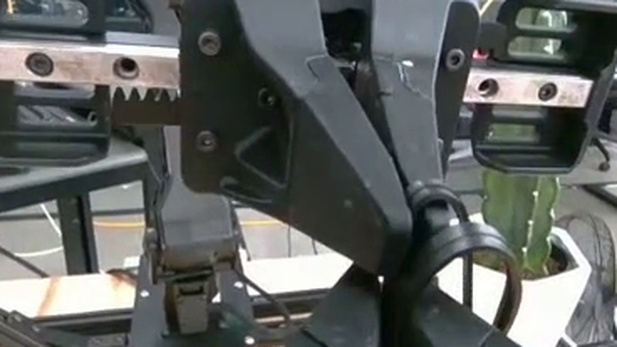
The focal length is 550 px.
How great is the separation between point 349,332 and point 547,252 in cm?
47.3

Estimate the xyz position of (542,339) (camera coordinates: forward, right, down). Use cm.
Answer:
(48.1, 21.5, 15.2)

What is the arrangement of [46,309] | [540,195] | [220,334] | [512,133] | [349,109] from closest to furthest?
[349,109] → [512,133] → [540,195] → [220,334] → [46,309]

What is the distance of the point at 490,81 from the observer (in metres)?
0.17

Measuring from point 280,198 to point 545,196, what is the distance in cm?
40.7

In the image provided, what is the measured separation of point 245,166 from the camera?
0.464 feet

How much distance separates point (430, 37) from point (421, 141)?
0.129ft

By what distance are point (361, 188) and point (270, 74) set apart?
1.51 inches

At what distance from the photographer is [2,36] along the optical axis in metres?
0.14

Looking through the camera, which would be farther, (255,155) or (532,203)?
(532,203)

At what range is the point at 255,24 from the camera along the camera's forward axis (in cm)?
12.2

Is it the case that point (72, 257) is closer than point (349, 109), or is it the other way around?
point (349, 109)

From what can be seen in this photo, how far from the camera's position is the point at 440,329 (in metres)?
0.07

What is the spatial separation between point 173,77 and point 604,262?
180.5 cm

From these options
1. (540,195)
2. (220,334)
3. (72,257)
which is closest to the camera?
(540,195)

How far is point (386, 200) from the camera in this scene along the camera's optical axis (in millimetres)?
88

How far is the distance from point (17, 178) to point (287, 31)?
830 mm

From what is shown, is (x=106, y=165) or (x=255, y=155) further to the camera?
(x=106, y=165)

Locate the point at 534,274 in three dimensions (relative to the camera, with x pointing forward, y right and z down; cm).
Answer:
(48.4, 20.7, 9.2)

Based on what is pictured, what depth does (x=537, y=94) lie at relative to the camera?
0.544 ft

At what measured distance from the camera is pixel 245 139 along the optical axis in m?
0.14

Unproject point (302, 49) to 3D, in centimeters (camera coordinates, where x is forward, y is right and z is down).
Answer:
(12.2, -0.1, -2.8)

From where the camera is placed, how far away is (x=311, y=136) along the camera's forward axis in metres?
0.11
